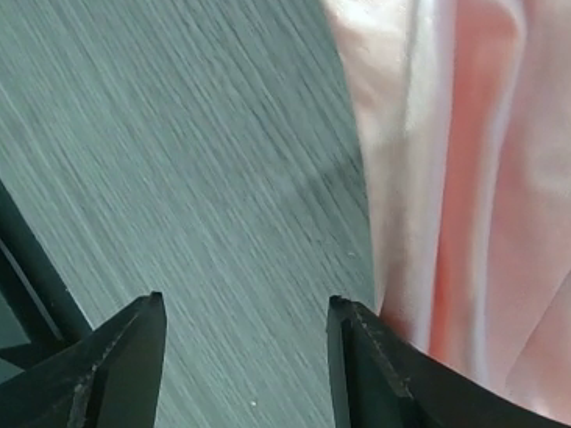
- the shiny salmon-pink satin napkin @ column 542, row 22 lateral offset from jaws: right: 67 millimetres
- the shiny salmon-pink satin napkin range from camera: 138 millimetres
